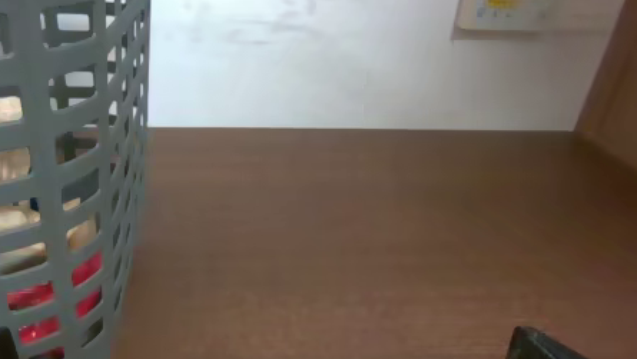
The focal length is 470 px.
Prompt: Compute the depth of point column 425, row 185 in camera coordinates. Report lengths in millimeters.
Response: 528

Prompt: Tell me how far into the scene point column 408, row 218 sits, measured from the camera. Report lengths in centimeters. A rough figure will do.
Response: 46

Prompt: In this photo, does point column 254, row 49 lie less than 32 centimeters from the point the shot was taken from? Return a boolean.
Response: False

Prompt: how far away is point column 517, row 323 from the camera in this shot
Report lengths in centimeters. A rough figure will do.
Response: 35

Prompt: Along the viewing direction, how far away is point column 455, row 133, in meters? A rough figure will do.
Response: 0.67

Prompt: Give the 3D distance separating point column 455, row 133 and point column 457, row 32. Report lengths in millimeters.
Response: 140

